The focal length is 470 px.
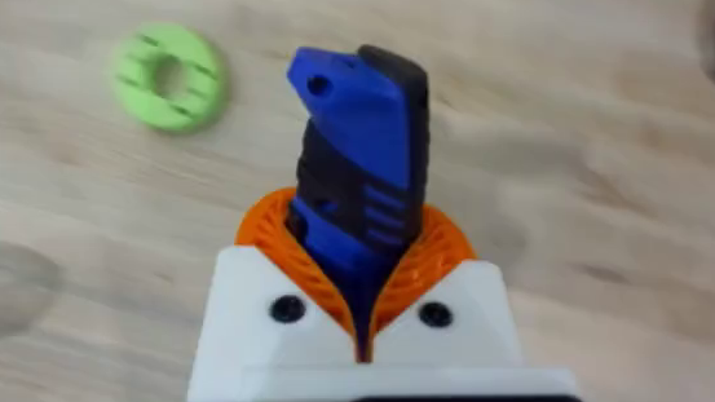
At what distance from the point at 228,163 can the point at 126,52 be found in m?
0.13

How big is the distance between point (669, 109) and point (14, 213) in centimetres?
59.7

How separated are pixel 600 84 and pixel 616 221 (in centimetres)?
12.3

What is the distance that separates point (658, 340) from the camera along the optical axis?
0.42 metres

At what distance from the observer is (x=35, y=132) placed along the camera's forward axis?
42.5 centimetres

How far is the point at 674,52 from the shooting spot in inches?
16.59

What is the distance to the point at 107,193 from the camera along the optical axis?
426 mm

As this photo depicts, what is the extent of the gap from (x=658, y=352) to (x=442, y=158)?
0.842ft

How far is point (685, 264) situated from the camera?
42.4 cm

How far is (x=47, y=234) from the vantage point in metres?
0.43

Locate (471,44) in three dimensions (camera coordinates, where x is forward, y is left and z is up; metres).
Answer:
(0.421, -0.102, 0.141)

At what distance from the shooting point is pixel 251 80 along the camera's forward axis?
16.65 inches

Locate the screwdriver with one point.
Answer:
[354,158]

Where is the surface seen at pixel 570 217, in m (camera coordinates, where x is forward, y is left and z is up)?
(0.424, -0.190, -0.015)

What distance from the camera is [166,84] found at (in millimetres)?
416
